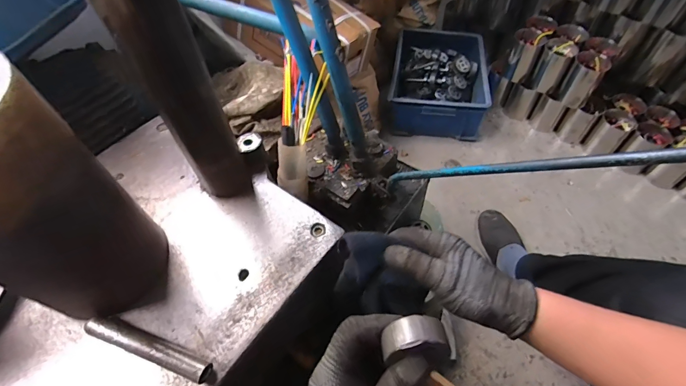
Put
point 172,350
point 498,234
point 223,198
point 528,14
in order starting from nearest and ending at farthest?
point 172,350 → point 223,198 → point 498,234 → point 528,14

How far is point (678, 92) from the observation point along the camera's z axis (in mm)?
1052

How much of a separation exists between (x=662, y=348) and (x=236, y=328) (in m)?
0.397

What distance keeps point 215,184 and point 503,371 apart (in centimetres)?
68.3

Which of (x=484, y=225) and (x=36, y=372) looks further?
(x=484, y=225)

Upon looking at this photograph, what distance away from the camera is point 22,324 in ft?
1.349

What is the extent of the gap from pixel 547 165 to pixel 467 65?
90.6 cm

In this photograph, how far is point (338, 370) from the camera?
0.272 meters

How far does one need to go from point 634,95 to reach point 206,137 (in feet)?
4.030

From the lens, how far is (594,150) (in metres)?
1.062

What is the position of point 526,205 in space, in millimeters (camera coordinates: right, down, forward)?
(515, 36, 966)

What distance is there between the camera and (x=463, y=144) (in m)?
1.098

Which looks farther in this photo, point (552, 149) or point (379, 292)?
point (552, 149)

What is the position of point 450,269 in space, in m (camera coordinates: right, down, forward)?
(0.103, 0.073, 0.335)

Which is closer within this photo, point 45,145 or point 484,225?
point 45,145

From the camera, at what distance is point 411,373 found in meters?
0.260

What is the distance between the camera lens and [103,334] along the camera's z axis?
0.382 meters

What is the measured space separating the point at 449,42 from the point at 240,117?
852mm

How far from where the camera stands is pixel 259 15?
54.6 centimetres

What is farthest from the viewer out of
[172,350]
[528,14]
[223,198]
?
[528,14]

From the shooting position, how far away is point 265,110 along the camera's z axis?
0.683m

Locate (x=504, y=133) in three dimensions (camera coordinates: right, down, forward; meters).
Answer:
(0.536, -0.198, 1.145)

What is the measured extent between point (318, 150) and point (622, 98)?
3.317ft
